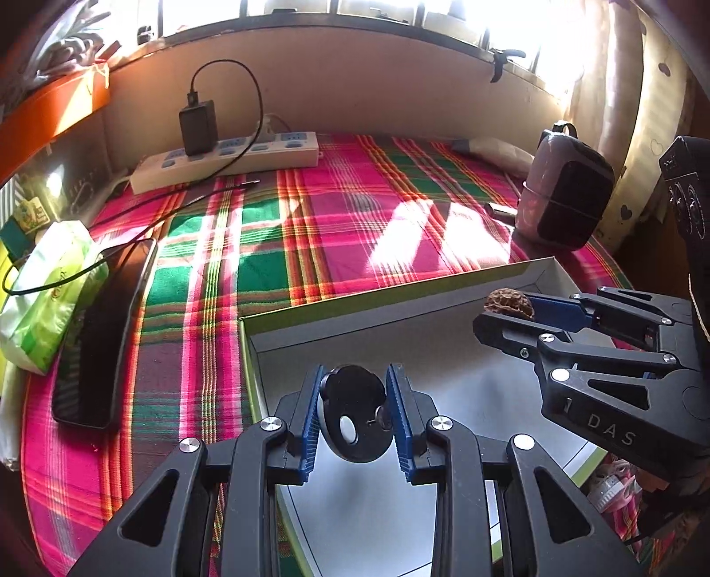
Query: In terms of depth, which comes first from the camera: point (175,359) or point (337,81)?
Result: point (175,359)
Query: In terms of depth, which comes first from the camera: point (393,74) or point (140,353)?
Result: point (140,353)
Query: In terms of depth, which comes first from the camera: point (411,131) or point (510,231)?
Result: point (510,231)
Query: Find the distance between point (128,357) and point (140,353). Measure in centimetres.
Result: 1.0 cm
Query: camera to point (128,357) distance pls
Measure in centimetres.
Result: 13.3 cm
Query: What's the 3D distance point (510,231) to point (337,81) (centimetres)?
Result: 34.2 cm
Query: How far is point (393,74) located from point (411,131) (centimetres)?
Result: 11.4 cm
